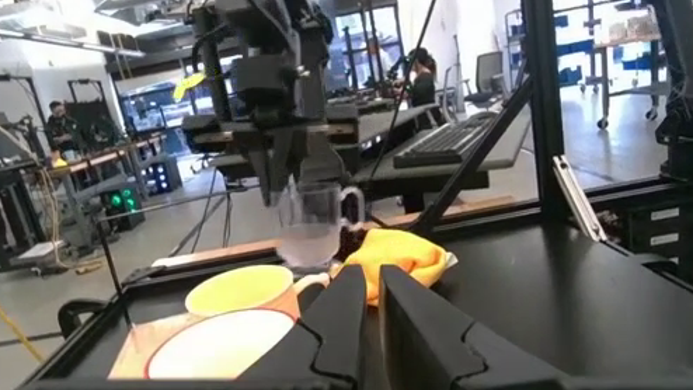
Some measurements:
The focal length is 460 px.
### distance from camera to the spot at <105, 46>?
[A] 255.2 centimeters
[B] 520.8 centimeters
B

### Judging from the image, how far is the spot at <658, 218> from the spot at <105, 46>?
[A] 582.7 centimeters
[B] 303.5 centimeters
A

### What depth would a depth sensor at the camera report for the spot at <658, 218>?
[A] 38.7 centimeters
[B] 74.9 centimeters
B

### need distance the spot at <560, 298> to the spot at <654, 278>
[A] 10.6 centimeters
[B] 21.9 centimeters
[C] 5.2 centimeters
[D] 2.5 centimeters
A

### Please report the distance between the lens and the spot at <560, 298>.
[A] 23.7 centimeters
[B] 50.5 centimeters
B

